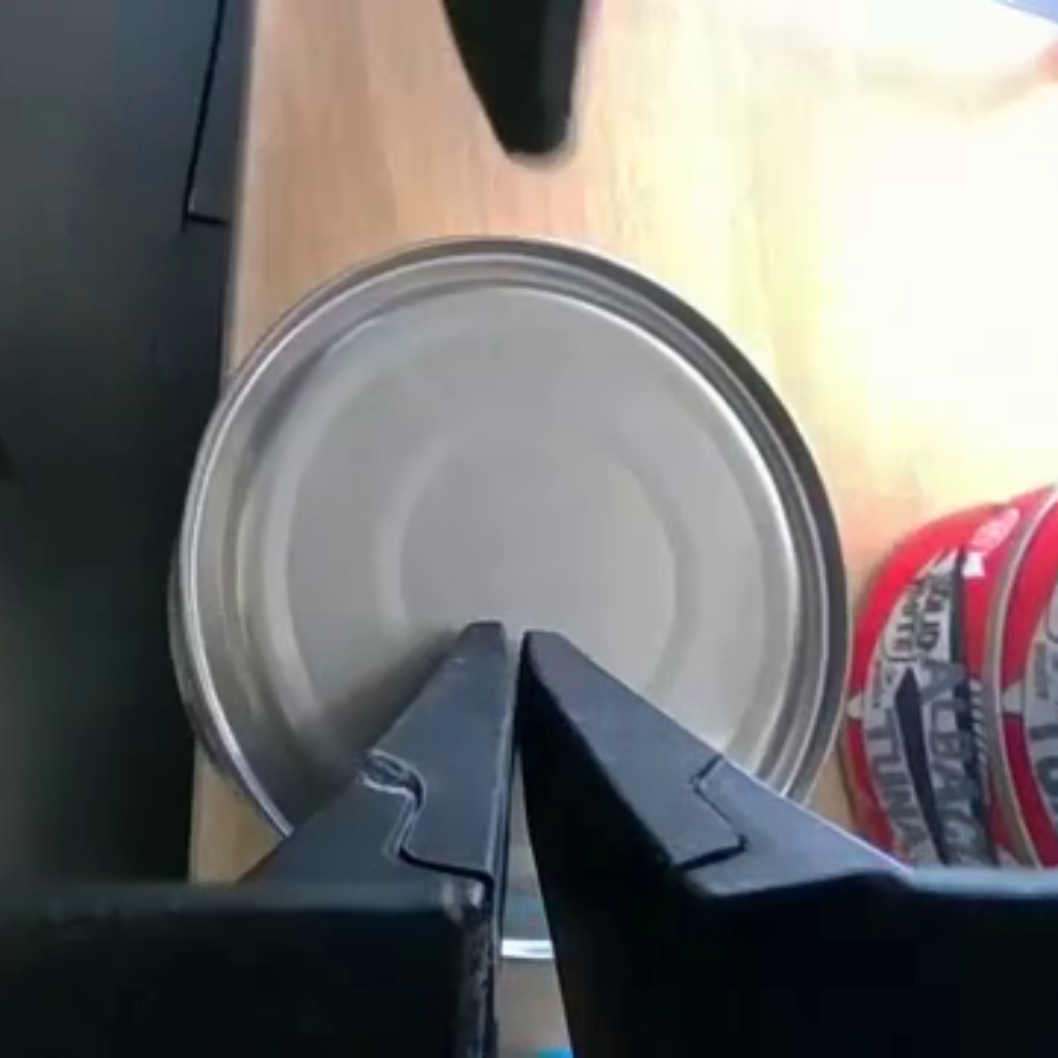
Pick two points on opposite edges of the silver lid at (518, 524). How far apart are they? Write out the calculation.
True size: about 7.9 cm
Edge pixels: (181, 546), (826, 505)
Apparent size = sqrt((826 - 181)^2 + (546 - 505)^2) = 646 px
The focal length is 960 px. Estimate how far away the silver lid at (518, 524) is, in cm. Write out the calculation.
Depth = focal length * true size / apparent size = 960 * 7.9 / 646 = 11.7 cm
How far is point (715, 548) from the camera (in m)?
0.117
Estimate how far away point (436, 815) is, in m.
0.065
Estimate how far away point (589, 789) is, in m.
0.076
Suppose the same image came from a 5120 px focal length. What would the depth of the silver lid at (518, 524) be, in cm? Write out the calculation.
Depth = focal length * true size / apparent size = 5120 * 7.9 / 646 = 62.6 cm
